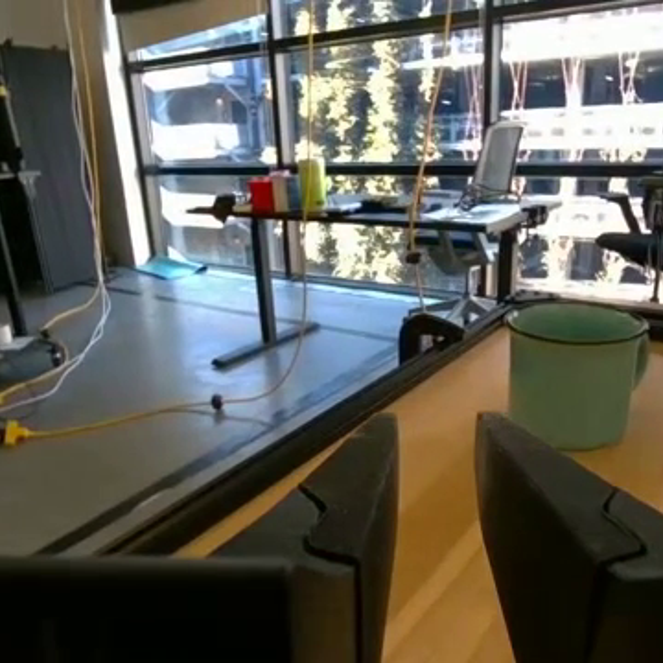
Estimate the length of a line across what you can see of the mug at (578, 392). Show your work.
Actual size ≈ 12.4 cm
Edge pixels: (578, 304), (578, 450)
Size in the image = 450 - 304 = 146 px
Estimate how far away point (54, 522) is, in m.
1.581
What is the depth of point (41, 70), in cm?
355.9
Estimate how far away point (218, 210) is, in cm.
233.3
